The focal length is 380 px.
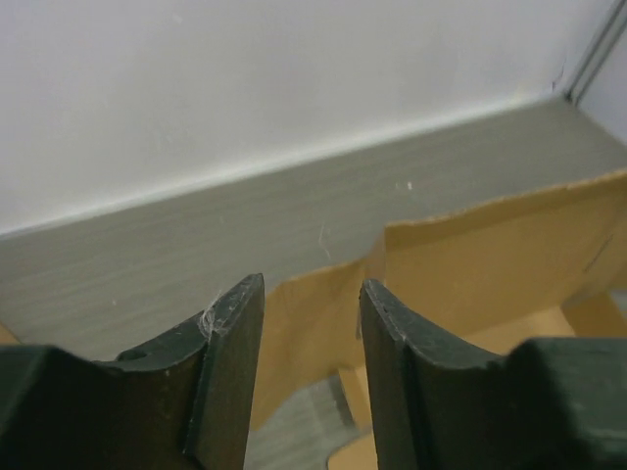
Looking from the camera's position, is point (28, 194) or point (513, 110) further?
point (513, 110)

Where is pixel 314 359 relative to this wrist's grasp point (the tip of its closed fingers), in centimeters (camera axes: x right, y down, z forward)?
(0.3, 9.8, 20.7)

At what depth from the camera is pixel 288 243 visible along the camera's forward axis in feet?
1.701

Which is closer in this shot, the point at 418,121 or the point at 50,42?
the point at 50,42

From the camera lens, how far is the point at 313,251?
1.674ft

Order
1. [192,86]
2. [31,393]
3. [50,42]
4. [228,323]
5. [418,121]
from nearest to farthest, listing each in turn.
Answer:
[31,393] → [228,323] → [50,42] → [192,86] → [418,121]

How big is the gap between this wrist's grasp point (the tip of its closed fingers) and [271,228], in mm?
389

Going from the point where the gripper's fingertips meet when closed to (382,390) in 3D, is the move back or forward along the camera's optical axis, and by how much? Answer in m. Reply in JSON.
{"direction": "back", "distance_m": 0.050}

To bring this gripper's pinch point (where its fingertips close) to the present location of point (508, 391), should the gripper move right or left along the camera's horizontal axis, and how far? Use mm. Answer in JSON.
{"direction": "right", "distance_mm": 24}

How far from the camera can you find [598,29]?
66.0 centimetres

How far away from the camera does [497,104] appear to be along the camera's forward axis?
0.705 metres

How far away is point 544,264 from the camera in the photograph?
1.160 feet

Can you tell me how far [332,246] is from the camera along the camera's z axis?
0.515m

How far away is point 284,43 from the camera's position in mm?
490

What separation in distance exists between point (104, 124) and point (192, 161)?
12.6 centimetres

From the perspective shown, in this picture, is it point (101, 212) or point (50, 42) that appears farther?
point (101, 212)

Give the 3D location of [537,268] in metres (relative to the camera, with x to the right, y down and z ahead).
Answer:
(0.208, 0.030, 0.353)

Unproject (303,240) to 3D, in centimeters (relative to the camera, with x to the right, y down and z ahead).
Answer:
(-1.5, 0.5, 52.1)

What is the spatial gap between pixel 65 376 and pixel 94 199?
604 mm

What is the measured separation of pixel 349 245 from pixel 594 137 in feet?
1.614

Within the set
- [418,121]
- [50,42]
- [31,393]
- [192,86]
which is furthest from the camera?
[418,121]

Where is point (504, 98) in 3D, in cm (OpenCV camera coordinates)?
(35.4, -25.8, 70.9)

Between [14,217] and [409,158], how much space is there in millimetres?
593

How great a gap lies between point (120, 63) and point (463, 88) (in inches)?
20.90

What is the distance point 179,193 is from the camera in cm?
57.5

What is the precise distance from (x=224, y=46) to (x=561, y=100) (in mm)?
633

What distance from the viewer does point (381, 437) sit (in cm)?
10.0
